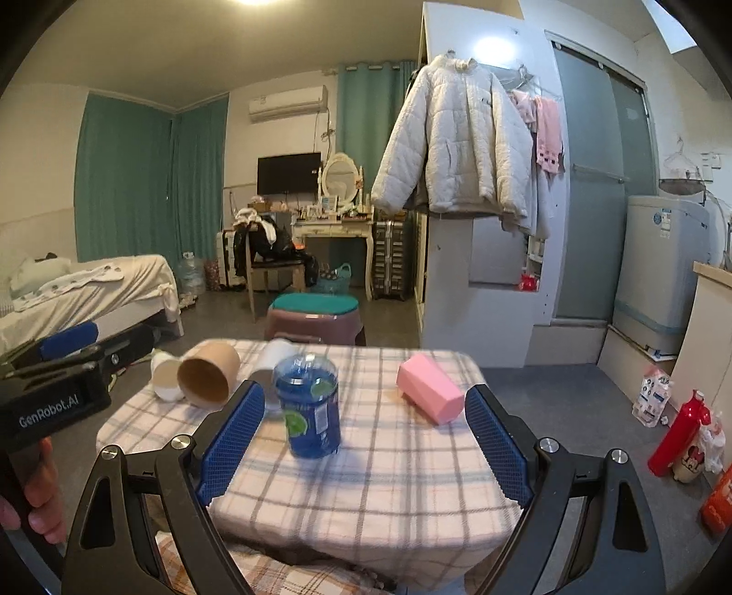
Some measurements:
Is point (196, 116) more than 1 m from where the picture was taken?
yes
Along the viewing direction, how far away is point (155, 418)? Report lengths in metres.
0.31
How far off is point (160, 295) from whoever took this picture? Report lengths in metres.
1.48
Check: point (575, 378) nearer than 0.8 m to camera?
no
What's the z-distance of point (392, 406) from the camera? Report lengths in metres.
0.39
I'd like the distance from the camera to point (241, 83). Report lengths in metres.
2.34
